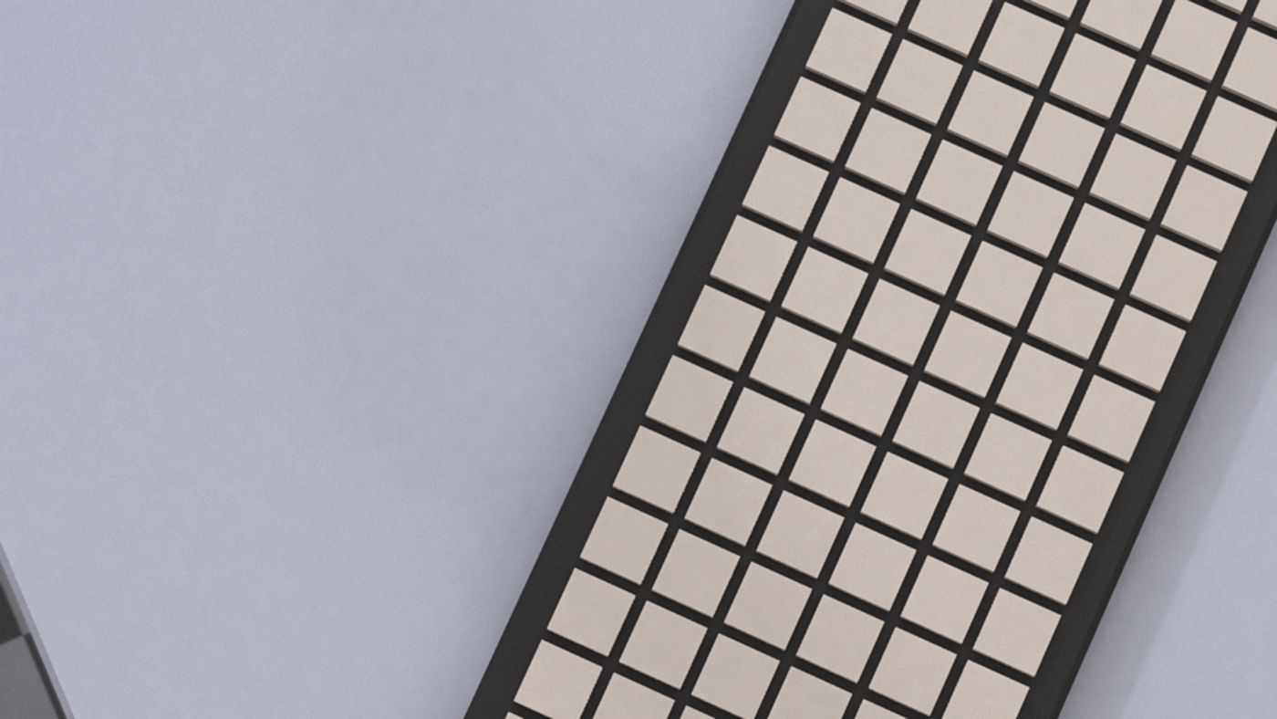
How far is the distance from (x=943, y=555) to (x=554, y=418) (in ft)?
0.334

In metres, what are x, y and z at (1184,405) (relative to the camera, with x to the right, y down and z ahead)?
(0.133, 0.011, 1.023)

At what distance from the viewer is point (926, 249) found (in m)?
1.026

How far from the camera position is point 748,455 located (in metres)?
1.017

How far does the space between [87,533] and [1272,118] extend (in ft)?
1.010

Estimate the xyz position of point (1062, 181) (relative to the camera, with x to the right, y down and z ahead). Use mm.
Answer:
(104, -44, 1030)

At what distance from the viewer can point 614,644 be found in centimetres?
101.3

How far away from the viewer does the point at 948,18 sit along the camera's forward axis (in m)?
1.035

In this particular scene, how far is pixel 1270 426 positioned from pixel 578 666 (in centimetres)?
18.1

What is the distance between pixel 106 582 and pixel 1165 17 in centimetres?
29.5

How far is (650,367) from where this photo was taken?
40.30 inches

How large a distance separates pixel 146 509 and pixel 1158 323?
0.251 m

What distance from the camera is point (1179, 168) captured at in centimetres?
103.2

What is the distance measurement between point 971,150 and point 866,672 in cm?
13.1

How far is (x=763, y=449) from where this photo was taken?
1.018m

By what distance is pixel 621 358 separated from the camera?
1.038 m

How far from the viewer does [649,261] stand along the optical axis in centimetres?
104.2

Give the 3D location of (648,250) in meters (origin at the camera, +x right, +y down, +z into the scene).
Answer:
(0.002, -0.027, 1.042)
